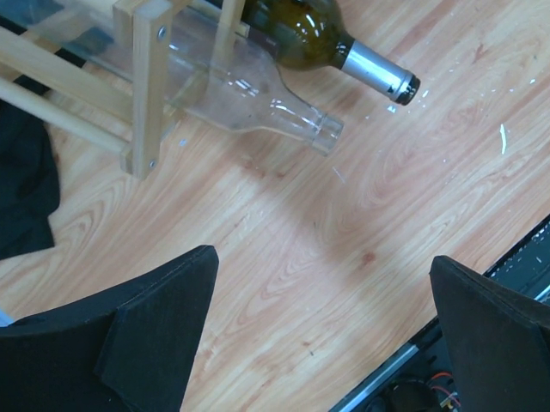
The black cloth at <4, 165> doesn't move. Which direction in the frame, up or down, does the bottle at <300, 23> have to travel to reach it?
down

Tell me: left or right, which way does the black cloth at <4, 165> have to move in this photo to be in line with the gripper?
right

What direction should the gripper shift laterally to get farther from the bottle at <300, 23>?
right

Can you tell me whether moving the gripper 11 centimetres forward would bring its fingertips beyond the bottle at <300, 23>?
no

